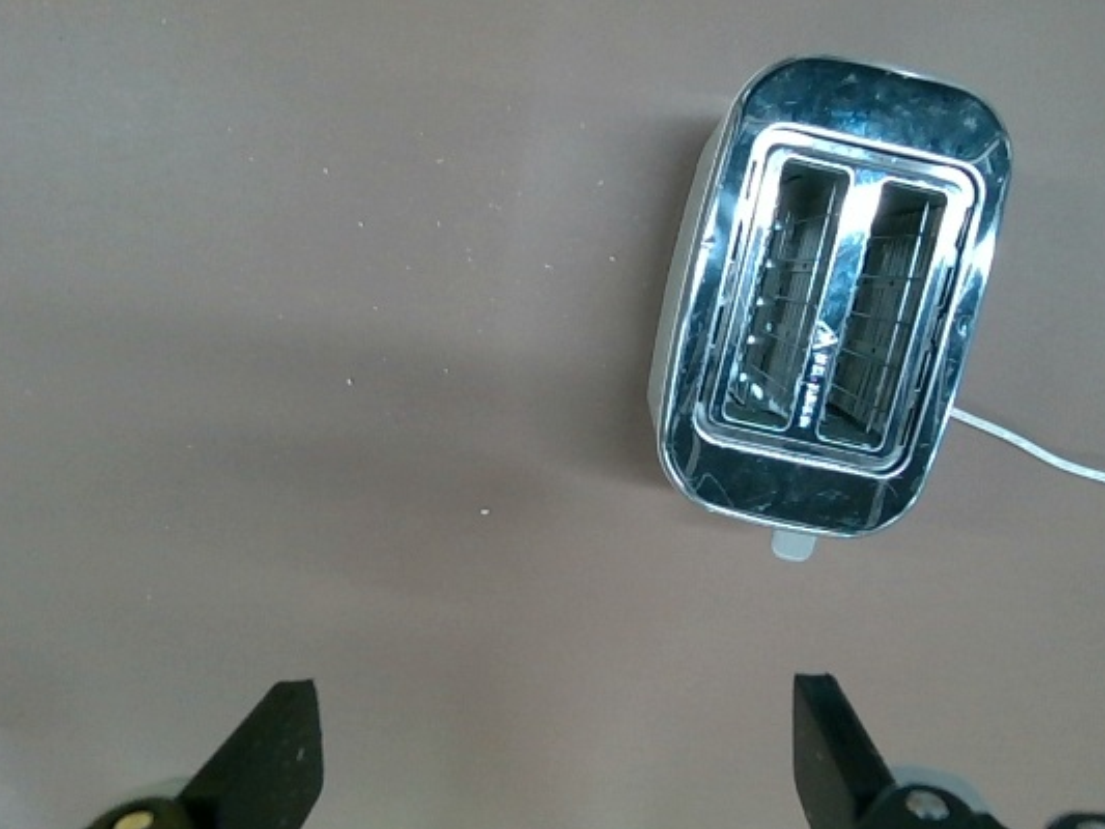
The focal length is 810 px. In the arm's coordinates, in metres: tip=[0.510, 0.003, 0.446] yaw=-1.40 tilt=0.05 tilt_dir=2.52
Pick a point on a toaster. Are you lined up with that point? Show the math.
Toaster: pixel (842, 214)
Where the gripper would land: (610, 390)
Gap right in the image ≈ 0.123 m
Gap up in the image ≈ 0.116 m
Image right, in the arm's axes = (cos(yaw), sin(yaw)) = (cos(-1.40), sin(-1.40)) = (0.170, -0.985)
Image up, in the arm's axes = (-sin(yaw), cos(yaw)) = (0.985, 0.170)
Move = gap right * image right + gap up * image up = 0.123 * (0.170, -0.985) + 0.116 * (0.985, 0.170) = (0.135, -0.101) m
New position = tip + move = (0.510, 0.003) + (0.135, -0.101) = (0.645, -0.098) m
Distance to move = sqrt(0.135^2 + (-0.101)^2) = 0.169 m
Lined up (within 0.02 m)? 0.169 >= 0.02, so no
